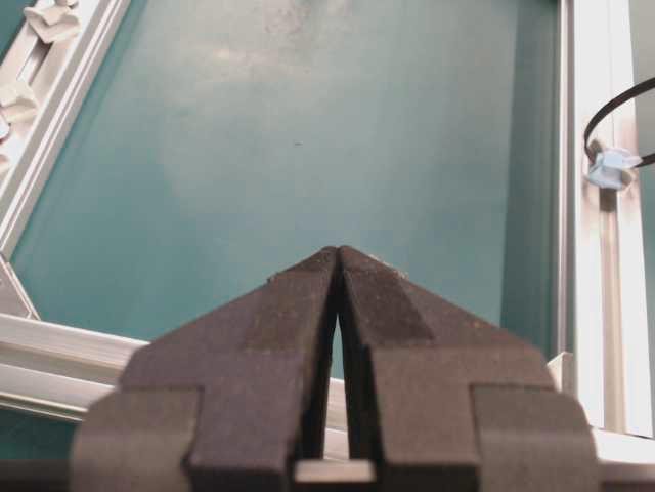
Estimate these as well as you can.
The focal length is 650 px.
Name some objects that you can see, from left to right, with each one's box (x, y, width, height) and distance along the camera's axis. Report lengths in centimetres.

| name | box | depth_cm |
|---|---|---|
| silver aluminum frame | [0, 0, 655, 463] | 24.7 |
| white plastic cable clip | [24, 0, 56, 44] | 31.3 |
| white plastic cable clip | [586, 148, 56, 43] | 28.6 |

